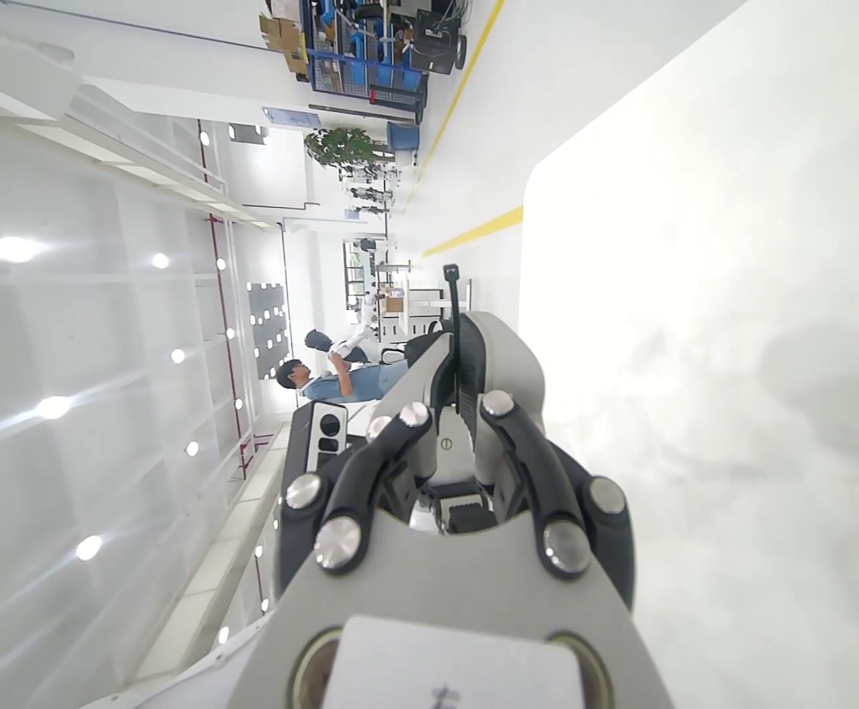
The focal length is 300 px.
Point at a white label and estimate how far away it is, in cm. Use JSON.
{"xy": [389, 663], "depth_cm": 4.3}
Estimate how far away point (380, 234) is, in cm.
655.0
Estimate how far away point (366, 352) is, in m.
3.01
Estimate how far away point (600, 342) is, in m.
0.35
